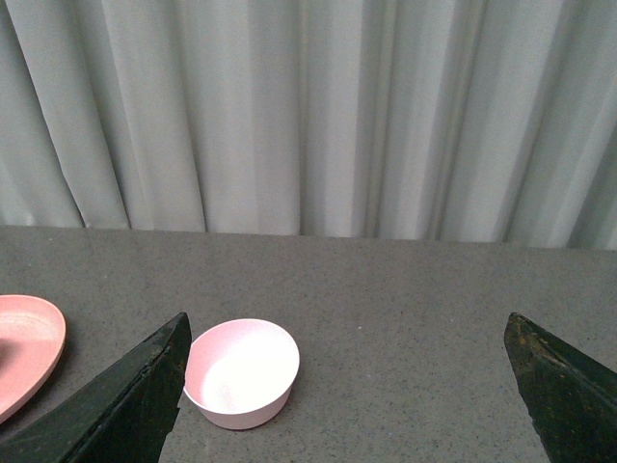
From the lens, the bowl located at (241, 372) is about 0.44 m away.
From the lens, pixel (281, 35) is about 0.54 m away.
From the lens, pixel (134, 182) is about 0.68 m away.
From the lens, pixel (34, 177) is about 0.66 m away.
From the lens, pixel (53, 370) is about 0.44 m away.
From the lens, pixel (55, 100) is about 0.57 m away.
